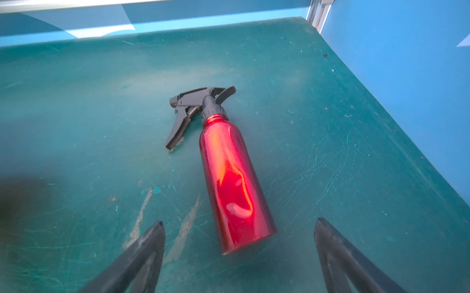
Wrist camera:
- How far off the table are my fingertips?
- 0.073 metres.
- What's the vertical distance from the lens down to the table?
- 0.179 metres.
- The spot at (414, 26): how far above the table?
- 0.075 metres.
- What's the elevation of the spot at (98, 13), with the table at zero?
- 0.039 metres.
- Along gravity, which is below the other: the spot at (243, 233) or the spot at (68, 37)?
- The spot at (68, 37).
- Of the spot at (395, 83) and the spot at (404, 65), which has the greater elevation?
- The spot at (404, 65).
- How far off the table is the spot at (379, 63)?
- 0.021 metres.
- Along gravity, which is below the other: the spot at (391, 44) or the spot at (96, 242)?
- The spot at (96, 242).
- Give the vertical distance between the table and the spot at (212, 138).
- 0.042 metres.
